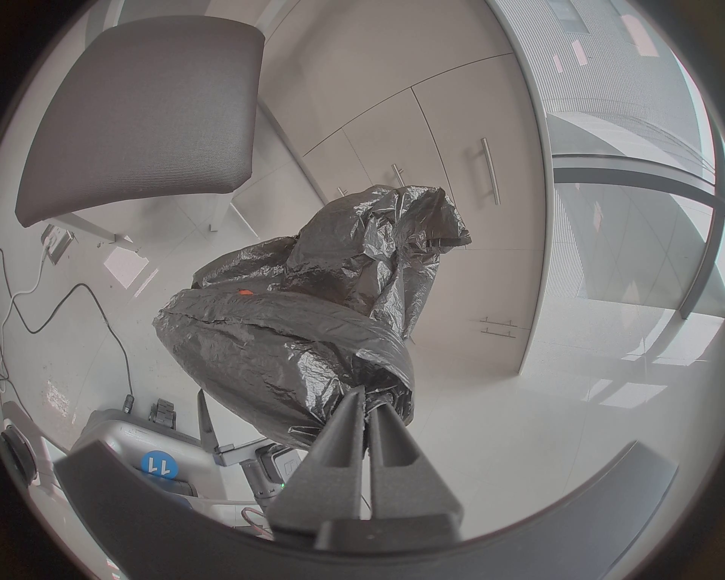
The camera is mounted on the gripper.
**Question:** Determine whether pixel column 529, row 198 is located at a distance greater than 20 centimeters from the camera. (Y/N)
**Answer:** Y

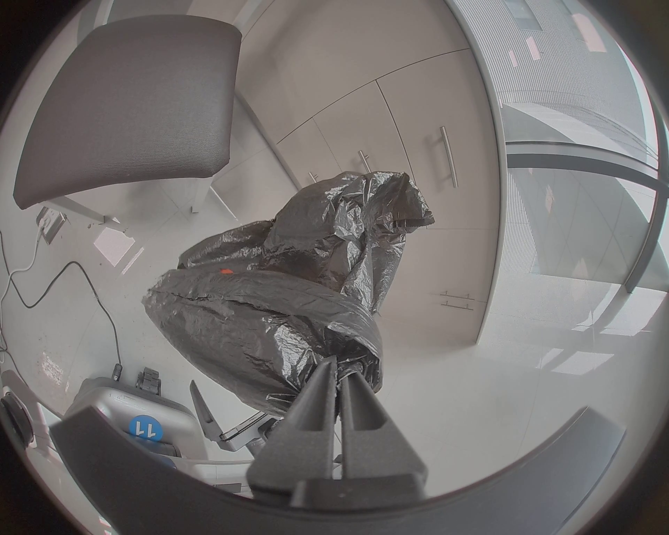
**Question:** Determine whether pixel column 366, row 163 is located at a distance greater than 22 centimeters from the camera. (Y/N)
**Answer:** Y

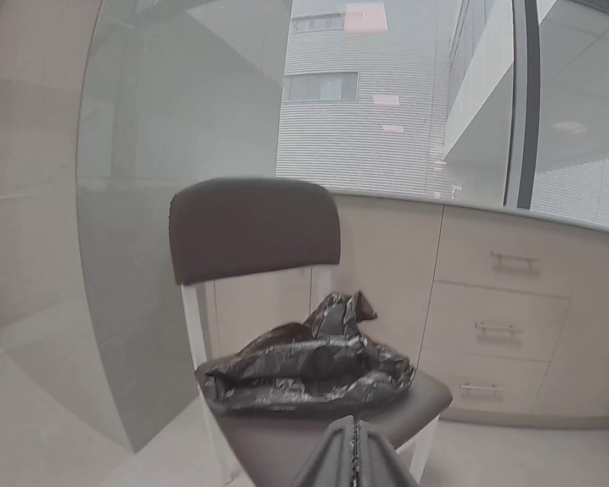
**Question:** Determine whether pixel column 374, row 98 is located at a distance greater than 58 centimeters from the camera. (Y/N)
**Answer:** Y

